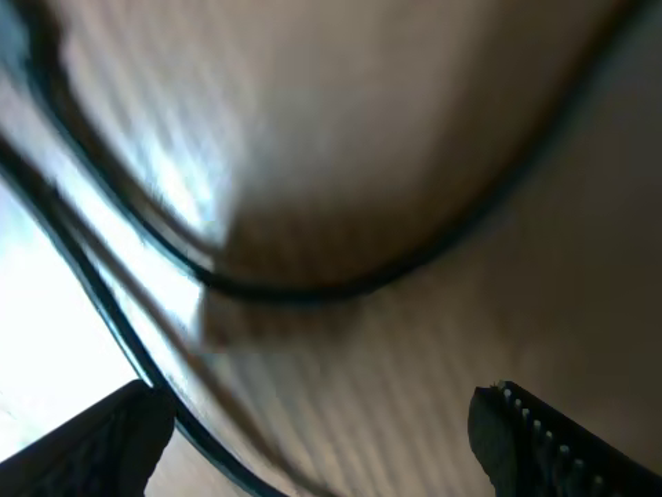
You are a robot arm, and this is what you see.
Depth-wise, of the spot at [99, 106] and the spot at [268, 430], the nearer is the spot at [99, 106].
Looking at the spot at [335, 55] and the spot at [265, 396], the camera sits closer to the spot at [335, 55].
Looking through the camera, the spot at [213, 203] is about 99 millimetres away.
